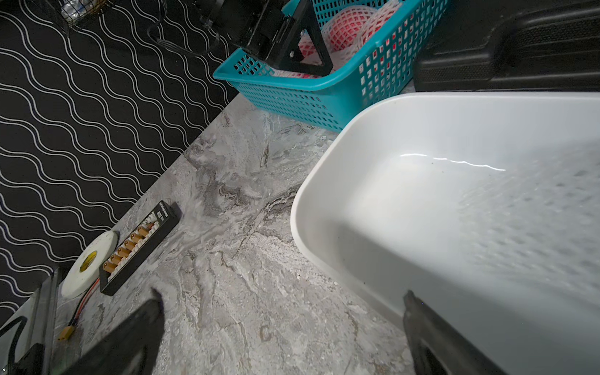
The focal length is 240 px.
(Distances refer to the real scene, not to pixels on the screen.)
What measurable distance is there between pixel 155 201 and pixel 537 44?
587 millimetres

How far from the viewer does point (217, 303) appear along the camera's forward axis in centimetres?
26.6

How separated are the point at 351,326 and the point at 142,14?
68.0 cm

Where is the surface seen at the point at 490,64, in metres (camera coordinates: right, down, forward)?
(0.160, -0.097, 0.211)

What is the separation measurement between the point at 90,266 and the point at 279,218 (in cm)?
39.9

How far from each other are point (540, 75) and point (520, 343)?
0.597ft

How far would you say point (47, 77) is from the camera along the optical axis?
429 millimetres

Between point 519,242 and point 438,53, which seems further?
point 438,53

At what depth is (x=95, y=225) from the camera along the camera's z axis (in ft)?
1.79

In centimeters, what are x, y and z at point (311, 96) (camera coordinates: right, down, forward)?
(1.2, -9.8, 27.7)

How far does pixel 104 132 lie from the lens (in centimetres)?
51.3

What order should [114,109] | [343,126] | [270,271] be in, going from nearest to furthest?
[270,271], [343,126], [114,109]

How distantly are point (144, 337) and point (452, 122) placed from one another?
0.787 feet

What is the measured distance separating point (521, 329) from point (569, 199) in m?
0.09

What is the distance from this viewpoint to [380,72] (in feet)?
0.83

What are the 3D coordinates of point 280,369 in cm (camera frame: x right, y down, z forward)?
(-1.7, 13.5, 20.1)

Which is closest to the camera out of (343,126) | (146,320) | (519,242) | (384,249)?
(146,320)

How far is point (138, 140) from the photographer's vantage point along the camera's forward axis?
562 mm

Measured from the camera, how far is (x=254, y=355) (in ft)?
0.71

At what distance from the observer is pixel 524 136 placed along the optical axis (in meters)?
0.18

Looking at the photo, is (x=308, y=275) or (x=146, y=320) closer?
(x=146, y=320)

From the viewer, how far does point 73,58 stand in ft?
1.47

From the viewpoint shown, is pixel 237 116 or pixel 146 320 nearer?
pixel 146 320
